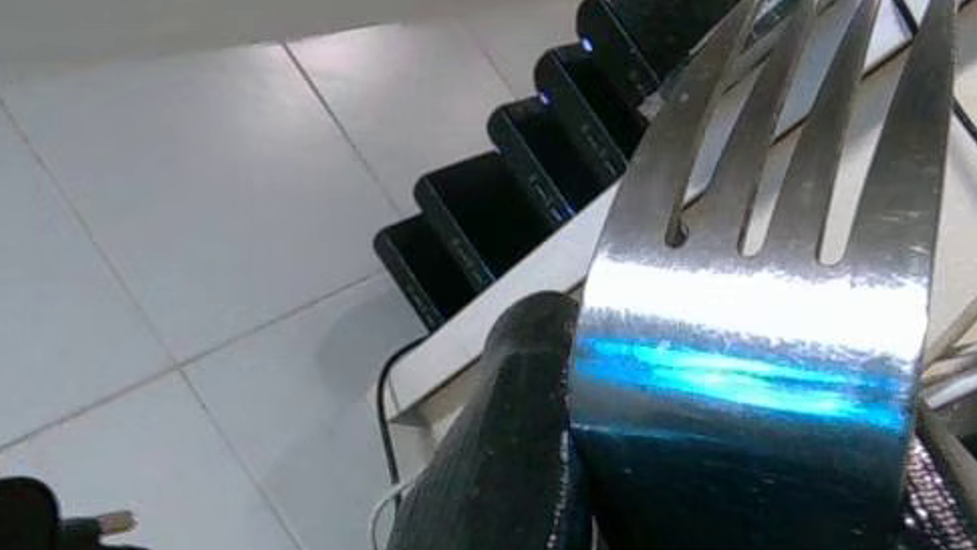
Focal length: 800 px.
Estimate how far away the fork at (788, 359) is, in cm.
6.3
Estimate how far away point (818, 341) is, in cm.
6.3
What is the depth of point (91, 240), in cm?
68.8
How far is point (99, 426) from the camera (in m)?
0.624
